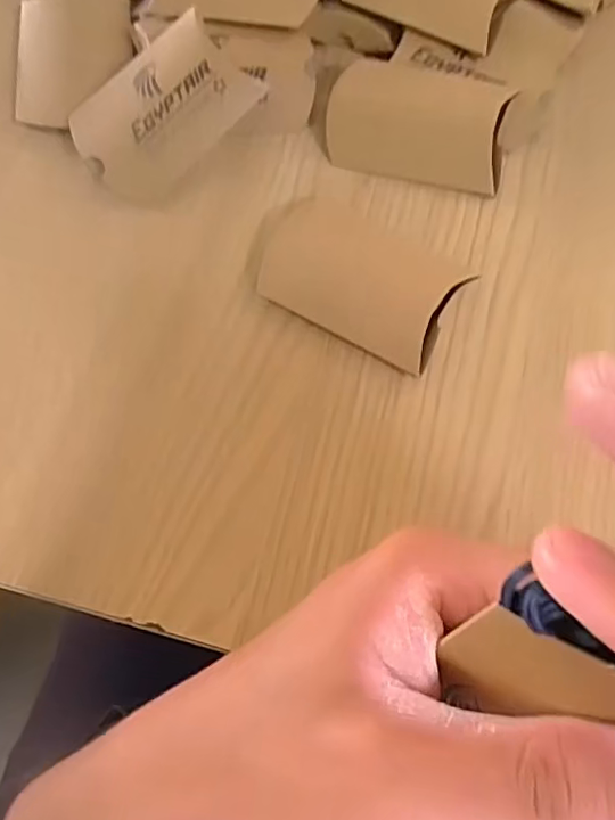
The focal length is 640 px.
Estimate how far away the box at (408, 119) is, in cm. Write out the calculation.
Endpoints: (325, 110), (495, 142)
Real span: about 8.4 cm
Apparent span = sqrt((495 - 325)^2 + (142 - 110)^2) = 173 px
Depth = focal length * real span / apparent span = 640 * 8.4 / 173 = 31.1 cm
